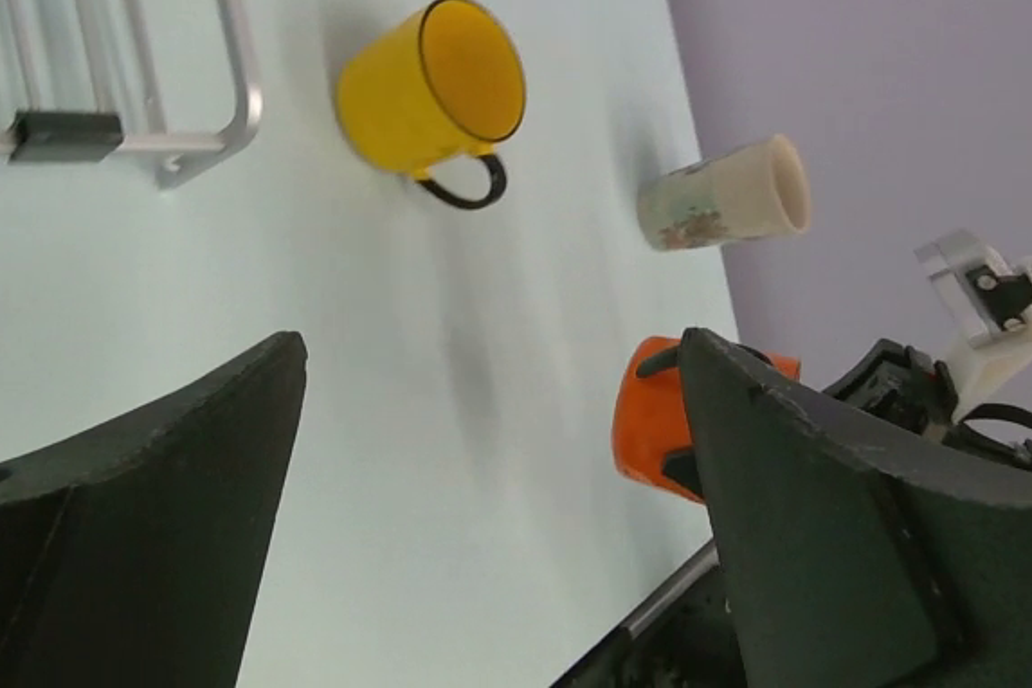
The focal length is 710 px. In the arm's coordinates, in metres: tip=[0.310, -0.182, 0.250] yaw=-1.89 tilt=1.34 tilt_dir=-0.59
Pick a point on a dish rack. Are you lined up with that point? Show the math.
Dish rack: at (107, 128)
Spot straight below the gripper: (87, 426)
Gap right in the image ≈ -0.039 m, after correcting for the viewing angle (in raw pixels, the point is right of the landing spot)
Gap up in the image ≈ 0.096 m
Image right, in the arm's axes = (cos(yaw), sin(yaw)) = (cos(-1.89), sin(-1.89)) = (-0.314, -0.949)
Image up, in the arm's axes = (-sin(yaw), cos(yaw)) = (0.949, -0.314)
Move = gap right * image right + gap up * image up = -0.039 * (-0.314, -0.949) + 0.096 * (0.949, -0.314) = (0.103, 0.007) m
New position = tip + move = (0.310, -0.182) + (0.103, 0.007) = (0.413, -0.175) m
Distance to move = sqrt(0.103^2 + 0.007^2) = 0.103 m
Lined up (within 0.02 m)? 0.103 >= 0.02, so no
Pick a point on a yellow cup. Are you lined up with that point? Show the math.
Yellow cup: at (431, 94)
Spot straight below the gripper: (87, 426)
Gap right in the image ≈ 0.112 m
Gap up in the image ≈ 0.177 m
Image right, in the arm's axes = (cos(yaw), sin(yaw)) = (cos(-1.89), sin(-1.89)) = (-0.314, -0.949)
Image up, in the arm's axes = (-sin(yaw), cos(yaw)) = (0.949, -0.314)
Move = gap right * image right + gap up * image up = 0.112 * (-0.314, -0.949) + 0.177 * (0.949, -0.314) = (0.133, -0.162) m
New position = tip + move = (0.310, -0.182) + (0.133, -0.162) = (0.443, -0.344) m
Distance to move = sqrt(0.133^2 + (-0.162)^2) = 0.210 m
Lined up (within 0.02 m)? 0.210 >= 0.02, so no
